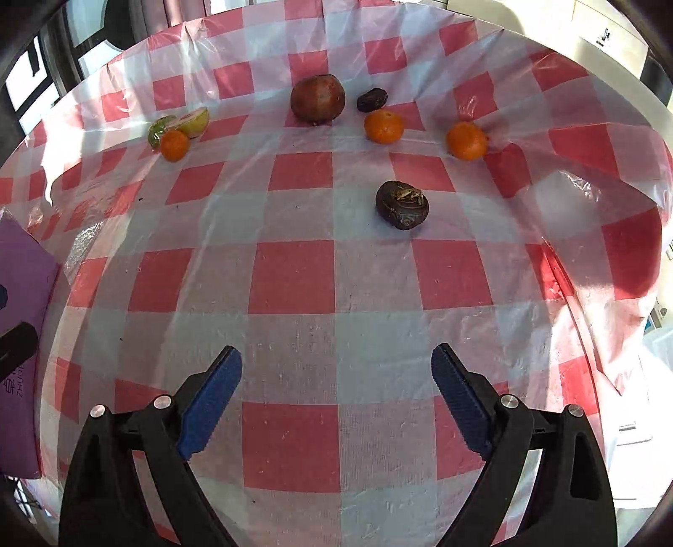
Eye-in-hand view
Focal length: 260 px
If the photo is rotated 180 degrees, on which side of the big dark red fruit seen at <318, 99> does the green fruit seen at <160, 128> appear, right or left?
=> right
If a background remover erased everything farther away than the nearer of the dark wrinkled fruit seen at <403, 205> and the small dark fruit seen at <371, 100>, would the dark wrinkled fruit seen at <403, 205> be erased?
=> no
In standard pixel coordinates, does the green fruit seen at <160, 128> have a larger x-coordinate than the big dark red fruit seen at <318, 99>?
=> no
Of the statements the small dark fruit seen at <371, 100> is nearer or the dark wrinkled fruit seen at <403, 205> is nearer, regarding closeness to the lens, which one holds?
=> the dark wrinkled fruit is nearer
